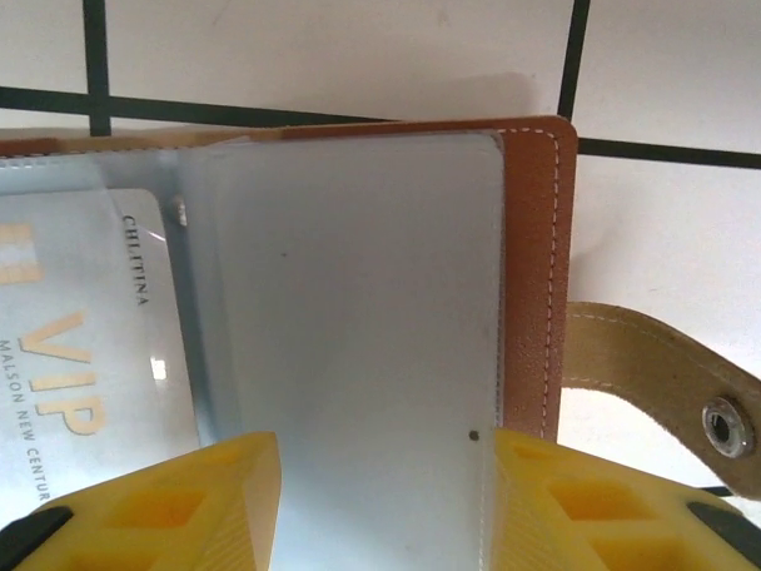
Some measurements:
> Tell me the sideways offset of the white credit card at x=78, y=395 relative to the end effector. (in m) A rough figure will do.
left by 0.06 m
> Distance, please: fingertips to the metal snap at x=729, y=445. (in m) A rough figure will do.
0.07 m
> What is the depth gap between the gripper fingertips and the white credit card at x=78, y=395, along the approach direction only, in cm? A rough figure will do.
1 cm
